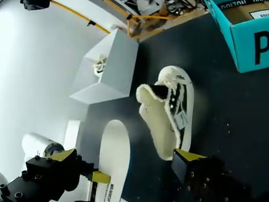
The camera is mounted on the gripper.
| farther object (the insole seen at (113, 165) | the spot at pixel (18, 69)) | The spot at pixel (18, 69). |
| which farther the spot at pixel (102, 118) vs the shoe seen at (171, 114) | The spot at pixel (102, 118). |
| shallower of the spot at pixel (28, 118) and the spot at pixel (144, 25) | The spot at pixel (28, 118). |
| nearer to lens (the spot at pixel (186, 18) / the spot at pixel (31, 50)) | The spot at pixel (31, 50). |
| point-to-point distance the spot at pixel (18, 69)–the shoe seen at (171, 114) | 164 centimeters. |
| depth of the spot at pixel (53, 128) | 128 centimeters. |
